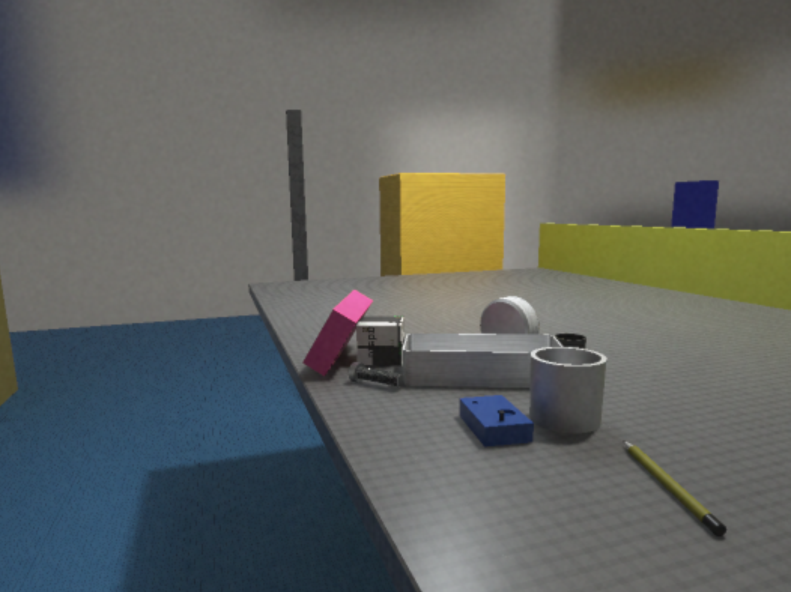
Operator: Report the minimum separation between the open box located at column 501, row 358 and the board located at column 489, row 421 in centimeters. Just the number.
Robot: 8.1
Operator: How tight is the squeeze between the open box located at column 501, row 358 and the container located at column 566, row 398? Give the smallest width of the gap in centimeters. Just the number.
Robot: 6.2
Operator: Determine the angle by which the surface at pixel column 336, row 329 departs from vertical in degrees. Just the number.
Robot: 0
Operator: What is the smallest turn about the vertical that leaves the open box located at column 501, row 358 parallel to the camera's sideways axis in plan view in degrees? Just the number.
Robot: 5
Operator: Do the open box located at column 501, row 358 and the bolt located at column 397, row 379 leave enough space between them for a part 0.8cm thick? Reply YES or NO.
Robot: YES
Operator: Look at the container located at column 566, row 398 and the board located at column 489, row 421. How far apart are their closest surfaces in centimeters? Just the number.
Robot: 2.0
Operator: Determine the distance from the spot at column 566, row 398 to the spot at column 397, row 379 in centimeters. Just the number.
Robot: 20.3
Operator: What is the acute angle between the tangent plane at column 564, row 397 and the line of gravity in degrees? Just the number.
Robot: 1
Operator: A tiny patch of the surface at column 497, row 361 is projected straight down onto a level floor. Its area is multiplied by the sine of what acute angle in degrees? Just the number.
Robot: 0
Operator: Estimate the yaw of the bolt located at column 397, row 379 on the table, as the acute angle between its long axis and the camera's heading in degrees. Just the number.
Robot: 57
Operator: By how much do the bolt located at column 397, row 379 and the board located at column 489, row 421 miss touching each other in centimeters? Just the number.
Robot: 10.0
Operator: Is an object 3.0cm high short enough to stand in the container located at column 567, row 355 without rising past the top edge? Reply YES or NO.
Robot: YES
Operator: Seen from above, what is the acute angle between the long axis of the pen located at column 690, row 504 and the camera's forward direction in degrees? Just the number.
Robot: 2
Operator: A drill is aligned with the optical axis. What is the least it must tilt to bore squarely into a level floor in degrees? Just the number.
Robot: 81
